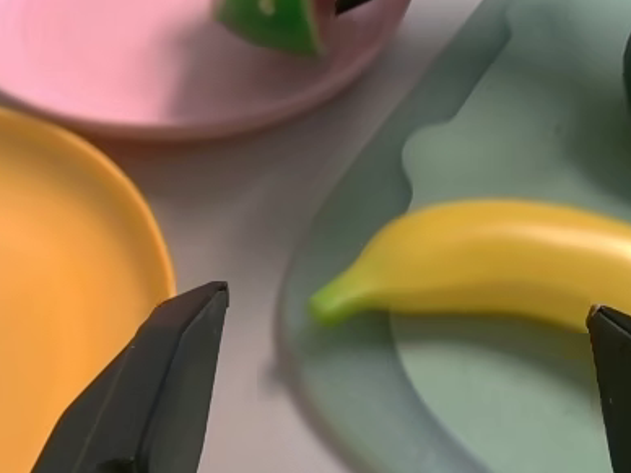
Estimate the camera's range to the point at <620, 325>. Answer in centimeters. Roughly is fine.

Approx. 11 cm

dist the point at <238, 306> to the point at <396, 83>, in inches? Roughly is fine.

Approx. 5 in

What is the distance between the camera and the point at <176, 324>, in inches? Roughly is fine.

Approx. 4 in

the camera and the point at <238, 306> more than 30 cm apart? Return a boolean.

False

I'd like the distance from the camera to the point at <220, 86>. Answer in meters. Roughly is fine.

Approx. 0.26 m

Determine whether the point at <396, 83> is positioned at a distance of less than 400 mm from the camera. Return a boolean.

True

